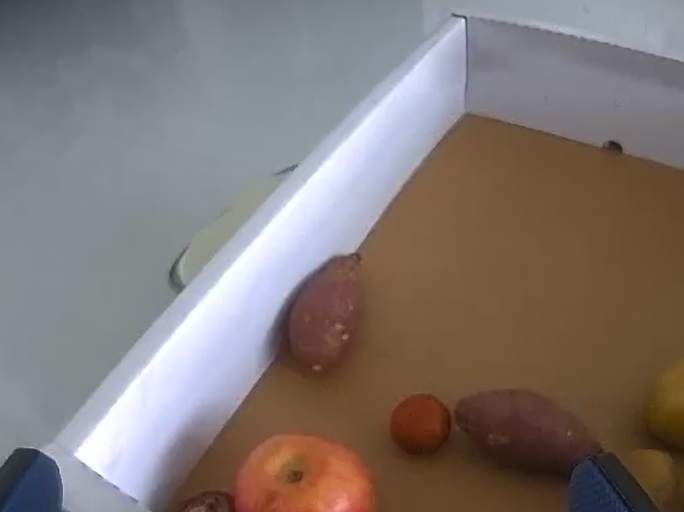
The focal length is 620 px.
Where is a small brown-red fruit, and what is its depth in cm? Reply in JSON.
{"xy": [420, 423], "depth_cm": 31.5}
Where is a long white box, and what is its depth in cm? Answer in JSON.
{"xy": [161, 374], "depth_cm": 28.1}
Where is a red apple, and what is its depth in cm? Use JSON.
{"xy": [305, 500], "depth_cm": 26.0}
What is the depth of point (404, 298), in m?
0.401
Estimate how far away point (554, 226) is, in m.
0.429
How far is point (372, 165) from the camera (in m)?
0.420
